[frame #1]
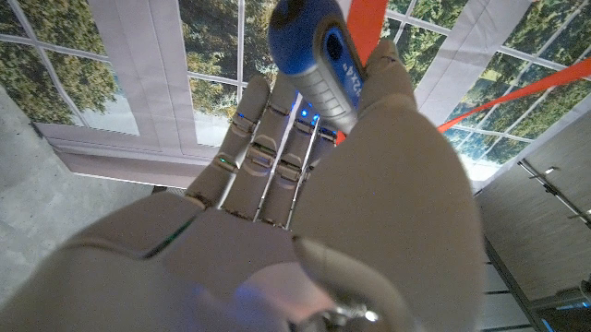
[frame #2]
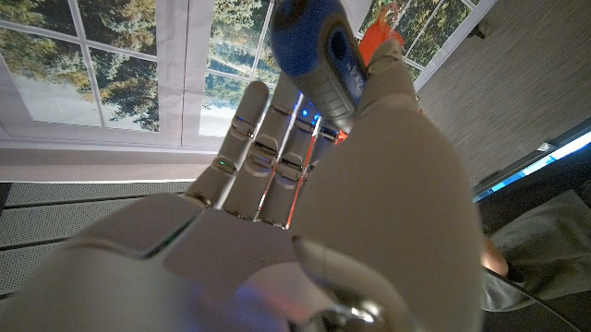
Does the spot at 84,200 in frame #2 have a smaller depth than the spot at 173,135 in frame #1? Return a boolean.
False
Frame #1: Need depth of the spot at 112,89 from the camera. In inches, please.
Approximately 19.1in.
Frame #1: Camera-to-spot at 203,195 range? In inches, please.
Approximately 4.0in.
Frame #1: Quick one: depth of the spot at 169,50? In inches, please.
Approximately 17.2in.
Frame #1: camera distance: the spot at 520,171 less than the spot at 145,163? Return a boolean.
False
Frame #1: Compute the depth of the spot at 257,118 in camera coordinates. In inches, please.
Approximately 4.8in.
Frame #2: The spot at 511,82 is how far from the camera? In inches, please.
Approximately 53.0in.
